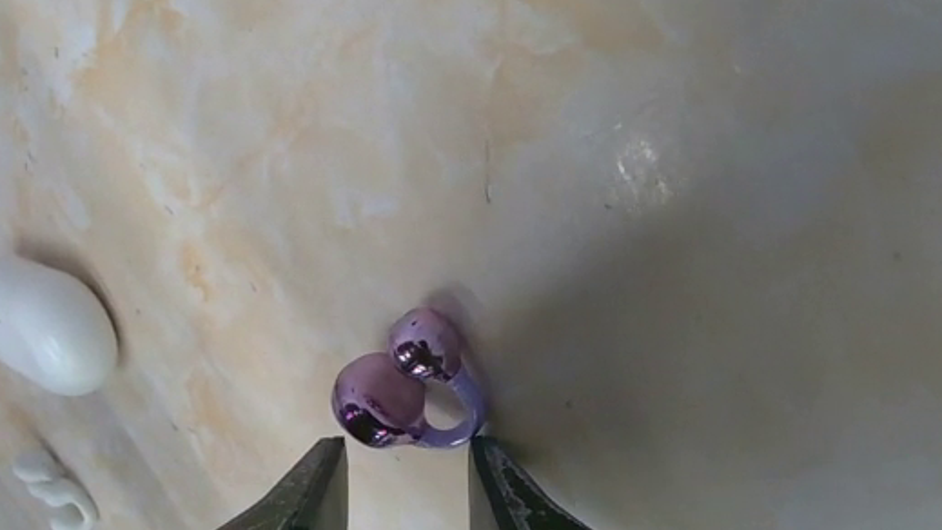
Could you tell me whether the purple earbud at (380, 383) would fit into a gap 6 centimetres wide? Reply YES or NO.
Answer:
YES
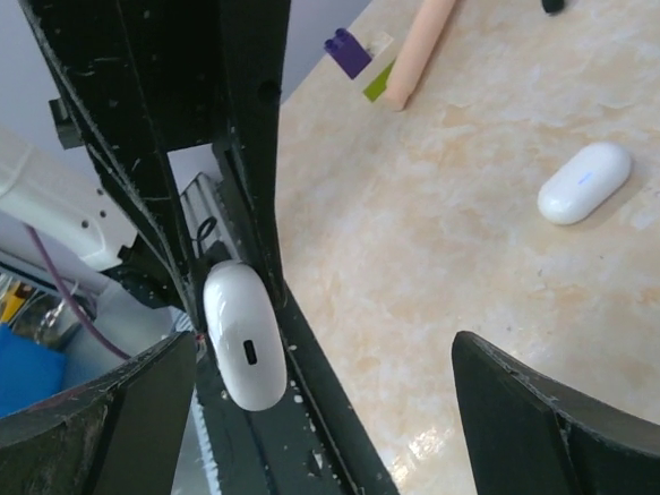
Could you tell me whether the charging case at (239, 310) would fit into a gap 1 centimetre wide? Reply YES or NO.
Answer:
NO
